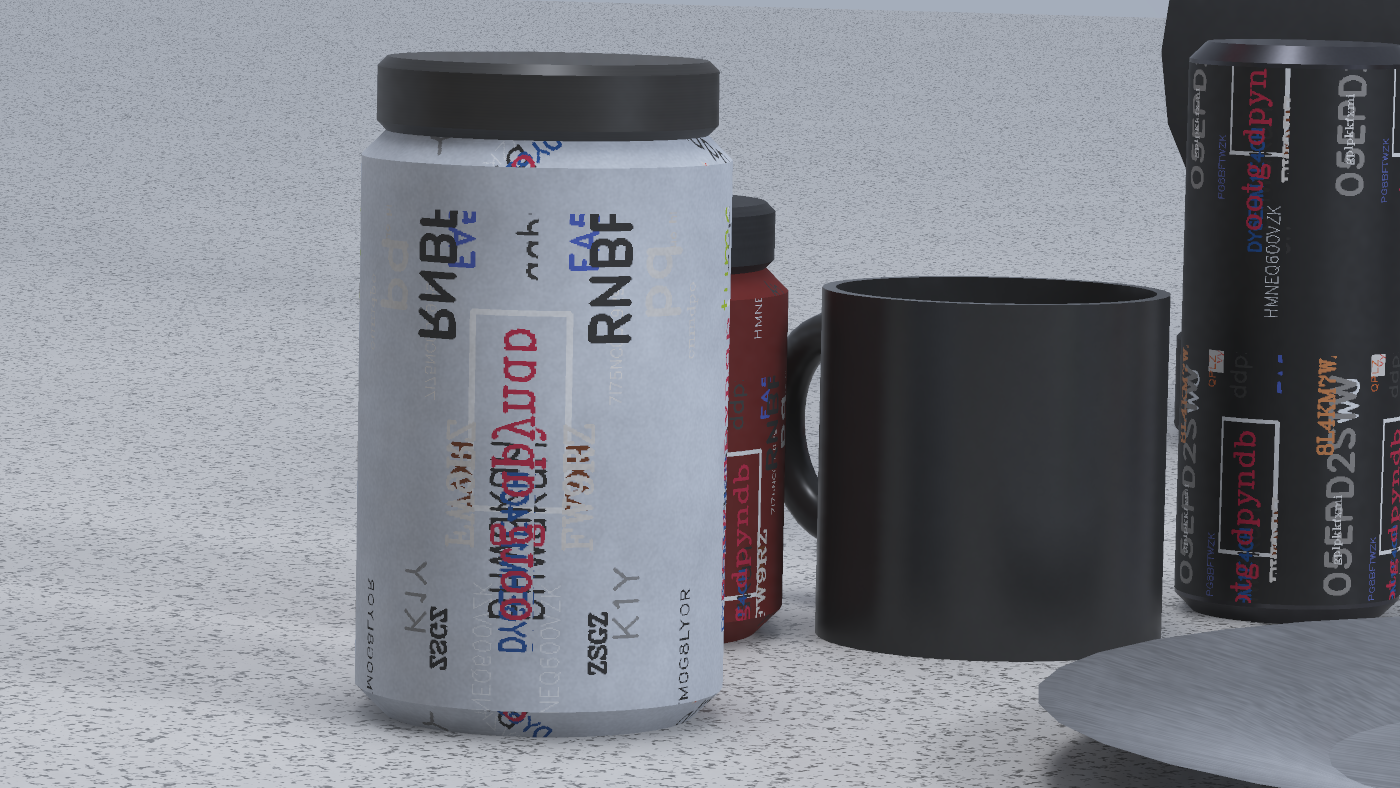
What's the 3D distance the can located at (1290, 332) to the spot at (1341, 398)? about 2.0 cm
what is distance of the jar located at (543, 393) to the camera about 106.0 cm
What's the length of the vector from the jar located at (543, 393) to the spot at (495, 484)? about 2.1 cm
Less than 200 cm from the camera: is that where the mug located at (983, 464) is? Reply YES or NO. YES
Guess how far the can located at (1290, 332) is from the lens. about 124.1 cm
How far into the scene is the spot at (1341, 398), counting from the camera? about 124.4 cm
